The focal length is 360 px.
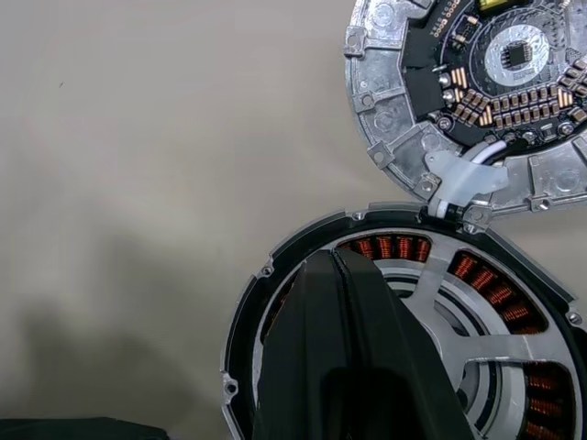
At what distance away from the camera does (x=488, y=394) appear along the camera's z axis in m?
0.09

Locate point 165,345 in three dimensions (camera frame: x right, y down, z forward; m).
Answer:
(-0.045, 0.045, 0.133)

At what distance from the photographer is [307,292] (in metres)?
0.07

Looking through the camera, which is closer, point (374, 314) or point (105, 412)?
point (374, 314)

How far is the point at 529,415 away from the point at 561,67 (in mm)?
91

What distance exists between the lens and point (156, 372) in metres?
0.13

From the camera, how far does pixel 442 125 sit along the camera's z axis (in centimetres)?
10.7

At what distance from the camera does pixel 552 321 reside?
91 millimetres

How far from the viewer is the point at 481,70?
10.3 cm

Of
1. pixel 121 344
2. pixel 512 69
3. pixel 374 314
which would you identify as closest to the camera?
pixel 374 314

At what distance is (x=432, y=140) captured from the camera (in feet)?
0.36

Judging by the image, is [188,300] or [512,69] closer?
[512,69]

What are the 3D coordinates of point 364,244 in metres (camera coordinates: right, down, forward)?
(0.023, 0.007, 0.110)

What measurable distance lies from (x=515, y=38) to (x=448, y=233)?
2.21 inches

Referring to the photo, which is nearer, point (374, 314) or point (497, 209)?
point (374, 314)

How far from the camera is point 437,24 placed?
3.98 inches

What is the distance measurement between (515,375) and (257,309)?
0.07 meters

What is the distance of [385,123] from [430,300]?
0.175ft

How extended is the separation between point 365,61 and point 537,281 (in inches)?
2.99

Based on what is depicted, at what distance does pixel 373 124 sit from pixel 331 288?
59 millimetres

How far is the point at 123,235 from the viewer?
6.37 inches

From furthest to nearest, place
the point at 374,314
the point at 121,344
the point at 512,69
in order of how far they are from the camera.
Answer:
the point at 121,344
the point at 512,69
the point at 374,314

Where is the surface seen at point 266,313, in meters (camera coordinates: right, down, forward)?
(-0.007, 0.026, 0.104)
